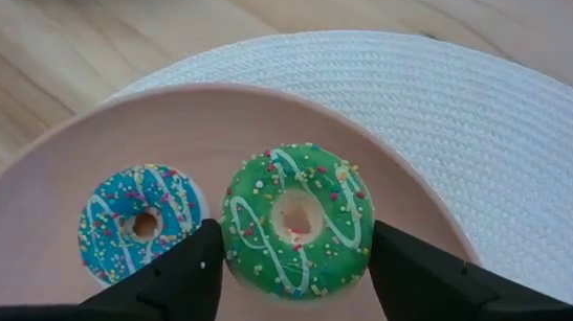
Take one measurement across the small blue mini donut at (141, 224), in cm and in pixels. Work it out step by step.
True size ≈ 4.6 cm
Edge pixels: (80, 252), (191, 178)
Apparent size = √((191 - 80)² + (252 - 178)²) = 133 px
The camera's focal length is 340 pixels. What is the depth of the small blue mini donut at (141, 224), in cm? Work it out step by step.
Distance = focal length · true size / apparent size = 340 · 4.6 / 133 = 11.8 cm
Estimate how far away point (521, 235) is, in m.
0.137
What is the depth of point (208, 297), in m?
0.085
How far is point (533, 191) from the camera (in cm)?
14.3
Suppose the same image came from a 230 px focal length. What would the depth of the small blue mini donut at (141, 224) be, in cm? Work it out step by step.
Distance = focal length · true size / apparent size = 230 · 4.6 / 133 = 8.0 cm
